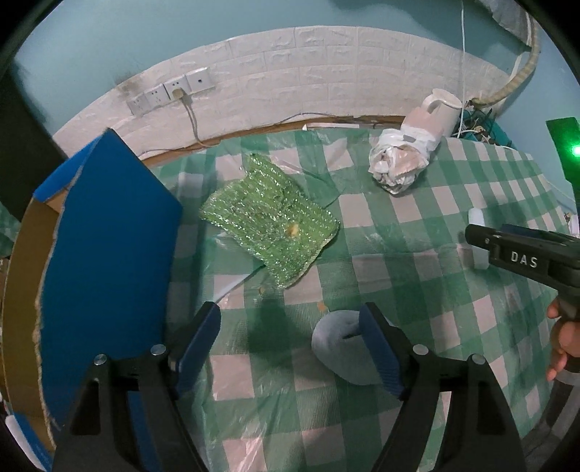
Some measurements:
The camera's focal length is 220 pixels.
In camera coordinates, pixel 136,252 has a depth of 134 millimeters.
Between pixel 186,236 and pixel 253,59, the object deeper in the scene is pixel 253,59.
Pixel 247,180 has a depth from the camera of 197 millimeters.
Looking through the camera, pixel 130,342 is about 113 millimeters away.
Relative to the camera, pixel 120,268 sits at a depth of 116 millimeters.
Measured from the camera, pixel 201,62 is 482 millimeters away.
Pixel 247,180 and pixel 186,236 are 76 millimeters apart.
